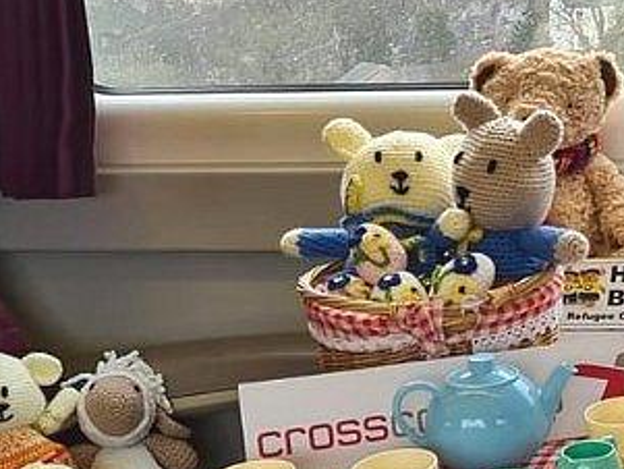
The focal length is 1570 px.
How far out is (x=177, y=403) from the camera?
209 cm

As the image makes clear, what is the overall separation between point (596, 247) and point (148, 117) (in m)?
0.68

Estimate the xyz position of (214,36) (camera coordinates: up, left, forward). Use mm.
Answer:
(291, 139, 2404)

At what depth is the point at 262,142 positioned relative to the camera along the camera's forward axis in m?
2.24

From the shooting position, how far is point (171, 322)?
7.83ft

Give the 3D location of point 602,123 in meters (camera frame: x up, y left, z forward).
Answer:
(0.15, -0.38, 2.04)

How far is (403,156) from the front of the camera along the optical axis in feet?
5.63

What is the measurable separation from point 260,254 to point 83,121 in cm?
30

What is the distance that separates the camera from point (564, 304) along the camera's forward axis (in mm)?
1848

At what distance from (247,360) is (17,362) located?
1.09ft

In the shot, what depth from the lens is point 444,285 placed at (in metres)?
1.55

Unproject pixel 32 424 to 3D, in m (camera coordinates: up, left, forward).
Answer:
(-0.23, 0.33, 1.94)

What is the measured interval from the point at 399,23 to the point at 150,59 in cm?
39

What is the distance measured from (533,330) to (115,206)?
2.96 ft

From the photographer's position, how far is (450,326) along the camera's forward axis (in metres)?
1.55

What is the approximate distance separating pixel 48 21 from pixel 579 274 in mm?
794

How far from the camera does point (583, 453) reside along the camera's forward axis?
4.37ft

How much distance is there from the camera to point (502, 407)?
1.45m
